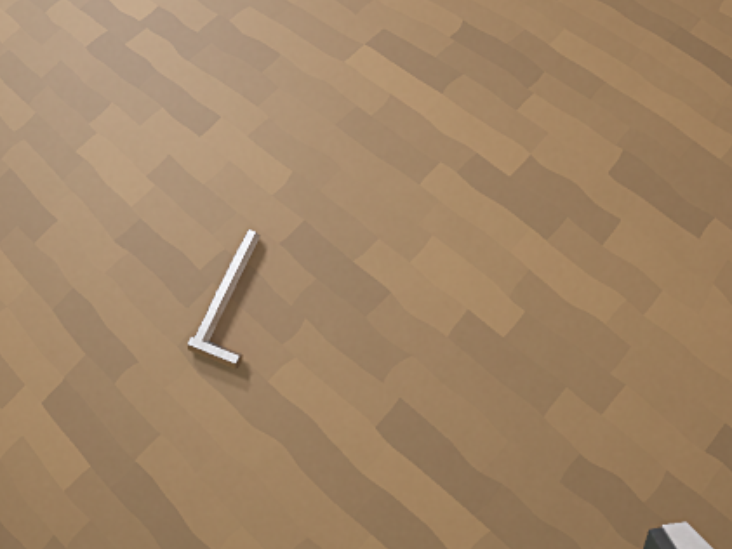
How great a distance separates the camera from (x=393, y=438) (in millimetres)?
189

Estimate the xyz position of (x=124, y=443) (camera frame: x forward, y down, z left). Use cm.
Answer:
(19.4, 4.8, 6.8)

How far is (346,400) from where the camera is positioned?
19.5 centimetres

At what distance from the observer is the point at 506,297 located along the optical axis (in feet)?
0.667

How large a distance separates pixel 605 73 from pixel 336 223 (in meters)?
0.107

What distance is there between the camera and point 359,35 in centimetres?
24.8

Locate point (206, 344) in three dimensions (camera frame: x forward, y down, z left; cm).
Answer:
(20.0, 2.0, 4.5)

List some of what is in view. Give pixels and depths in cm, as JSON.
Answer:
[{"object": "hex key", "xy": [219, 304], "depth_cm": 20.5}]

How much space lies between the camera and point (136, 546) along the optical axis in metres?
0.181

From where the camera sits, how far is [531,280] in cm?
20.5

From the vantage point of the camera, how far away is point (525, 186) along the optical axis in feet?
0.714

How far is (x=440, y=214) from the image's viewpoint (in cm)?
21.6
